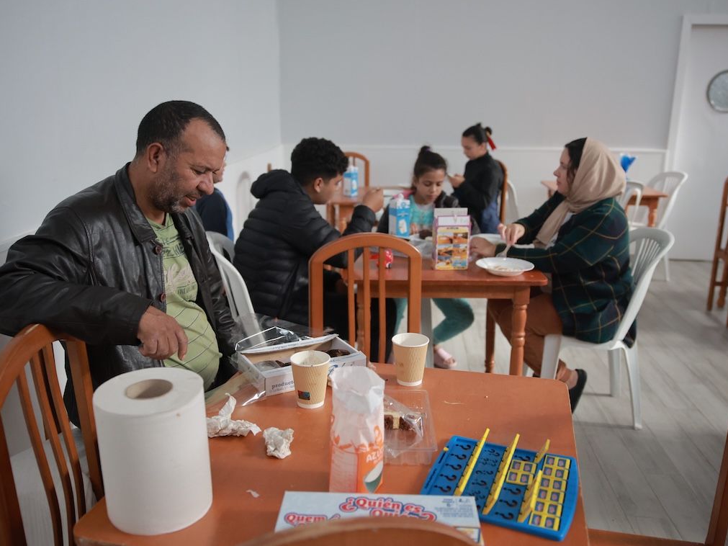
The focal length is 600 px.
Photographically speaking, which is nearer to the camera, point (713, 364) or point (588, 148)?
point (588, 148)

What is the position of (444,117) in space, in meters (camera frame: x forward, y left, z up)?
(5.29, -0.71, 1.37)

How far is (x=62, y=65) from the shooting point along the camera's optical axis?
1766mm

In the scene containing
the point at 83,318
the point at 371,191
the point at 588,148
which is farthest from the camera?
the point at 371,191

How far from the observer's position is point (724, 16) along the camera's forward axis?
4812 millimetres

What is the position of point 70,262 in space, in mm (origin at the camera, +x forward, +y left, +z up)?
(1246, 604, 21)

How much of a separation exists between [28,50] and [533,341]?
196 cm

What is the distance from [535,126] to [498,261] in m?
3.34

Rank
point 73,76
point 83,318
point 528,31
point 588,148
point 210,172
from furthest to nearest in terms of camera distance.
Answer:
point 528,31, point 588,148, point 73,76, point 210,172, point 83,318

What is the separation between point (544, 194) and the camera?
212 inches

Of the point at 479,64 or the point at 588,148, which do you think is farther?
the point at 479,64

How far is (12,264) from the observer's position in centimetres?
111

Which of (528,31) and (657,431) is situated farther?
(528,31)

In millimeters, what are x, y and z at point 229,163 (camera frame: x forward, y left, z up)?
(3699, 826, 674)

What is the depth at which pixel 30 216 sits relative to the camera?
5.37 ft

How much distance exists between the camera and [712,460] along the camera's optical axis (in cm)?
222

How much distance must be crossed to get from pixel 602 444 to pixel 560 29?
387 centimetres

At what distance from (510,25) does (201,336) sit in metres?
4.47

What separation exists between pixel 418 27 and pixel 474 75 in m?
0.63

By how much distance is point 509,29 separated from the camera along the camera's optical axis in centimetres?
505

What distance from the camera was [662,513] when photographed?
6.32 feet

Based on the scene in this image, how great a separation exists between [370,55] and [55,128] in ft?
12.8

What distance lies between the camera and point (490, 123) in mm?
5267
